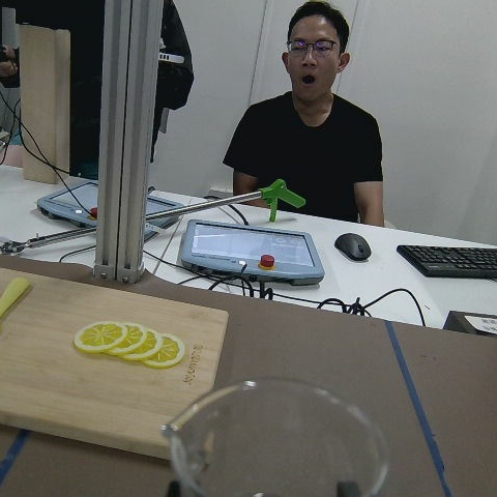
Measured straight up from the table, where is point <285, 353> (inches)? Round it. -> 0 inches
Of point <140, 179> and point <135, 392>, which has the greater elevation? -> point <140, 179>
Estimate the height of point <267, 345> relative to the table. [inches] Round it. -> 0 inches
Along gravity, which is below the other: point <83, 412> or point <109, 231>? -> point <83, 412>
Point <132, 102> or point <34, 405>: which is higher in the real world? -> point <132, 102>
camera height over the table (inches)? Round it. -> 15 inches
